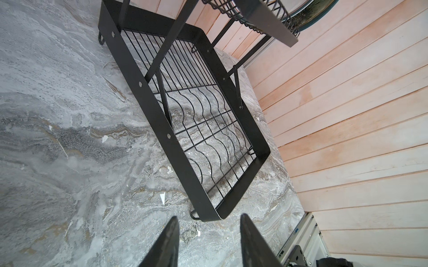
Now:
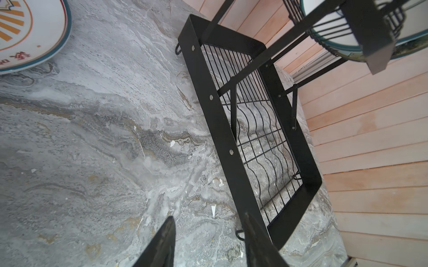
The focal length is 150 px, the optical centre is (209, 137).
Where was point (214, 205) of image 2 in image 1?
[163, 193]
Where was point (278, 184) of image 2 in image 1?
[233, 161]
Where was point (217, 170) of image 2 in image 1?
[164, 158]
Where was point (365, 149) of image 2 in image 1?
[306, 117]
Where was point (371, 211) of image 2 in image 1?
[318, 169]
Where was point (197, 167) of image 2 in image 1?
[139, 159]
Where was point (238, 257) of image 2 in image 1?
[195, 236]
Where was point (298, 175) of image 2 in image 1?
[251, 151]
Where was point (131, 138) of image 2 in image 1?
[46, 139]
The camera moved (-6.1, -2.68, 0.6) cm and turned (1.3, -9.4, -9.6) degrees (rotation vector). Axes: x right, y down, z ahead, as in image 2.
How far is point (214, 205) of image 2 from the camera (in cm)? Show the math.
In image 1: (163, 193)
Lens distortion: small
With the camera's turn undone = (163, 193) rotated by (-1.3, 9.4, 9.6) degrees = (180, 188)
Parallax in x = 180 − 214 = -34 px
Pixels from centre = 180 − 209 = -29 px
Depth = (focal length × move right − pixels from centre × move ahead) ÷ parallax = (150 × (-6.1) − (-29) × 0.6) ÷ (-34) = (-915 − (-17.4)) ÷ (-34) = -897.6 ÷ (-34) = 26.4 cm
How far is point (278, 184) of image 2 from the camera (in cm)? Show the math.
In image 1: (233, 161)
Lens distortion: small
With the camera's turn undone = (233, 161) rotated by (-1.3, 9.4, 9.6) degrees = (254, 171)
Parallax in x = 254 − 278 = -24 px
Pixels from centre = 254 − 209 = 45 px
Depth = (focal length × move right − pixels from centre × move ahead) ÷ parallax = (150 × (-6.1) − 45 × 0.6) ÷ (-24) = (-915 − 27) ÷ (-24) = -942 ÷ (-24) = 39.2 cm
